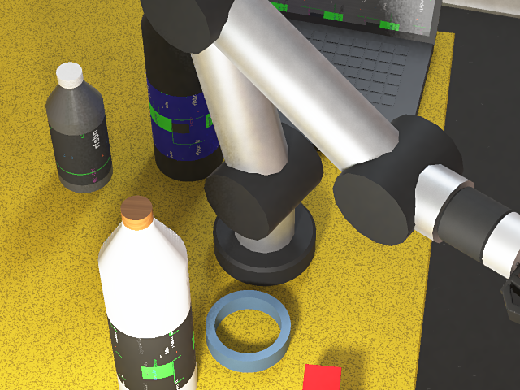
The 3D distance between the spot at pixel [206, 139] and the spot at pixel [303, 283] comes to 0.2 m.
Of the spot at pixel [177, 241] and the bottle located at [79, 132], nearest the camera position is the spot at pixel [177, 241].
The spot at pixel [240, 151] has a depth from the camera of 1.5 m.
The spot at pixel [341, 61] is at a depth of 1.8 m.
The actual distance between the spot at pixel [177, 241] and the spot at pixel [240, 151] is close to 0.2 m.
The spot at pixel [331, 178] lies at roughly 1.7 m from the camera.
